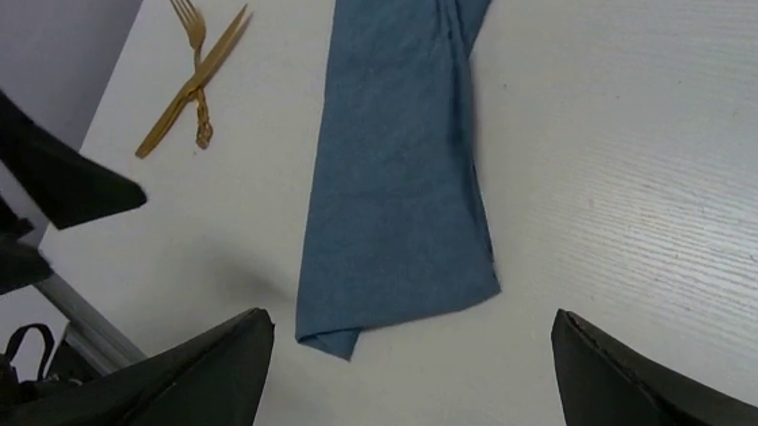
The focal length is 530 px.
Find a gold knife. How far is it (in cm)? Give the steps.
Pixel: (221, 50)
Endpoints: (139, 157), (246, 17)
Span in pixels = √((246 - 139)² + (157 - 17)²) = 176 px
Physical span ≈ 20.6 cm
Distance from the camera = focal length · physical span / span in pixels = 530 · 20.6 / 176 = 62.0 cm
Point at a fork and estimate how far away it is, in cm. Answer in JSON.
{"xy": [191, 16], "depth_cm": 62.3}
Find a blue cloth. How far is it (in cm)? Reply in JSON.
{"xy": [398, 250], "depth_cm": 39.8}
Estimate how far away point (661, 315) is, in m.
0.298
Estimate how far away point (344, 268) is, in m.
0.418
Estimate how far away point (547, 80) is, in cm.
36.4
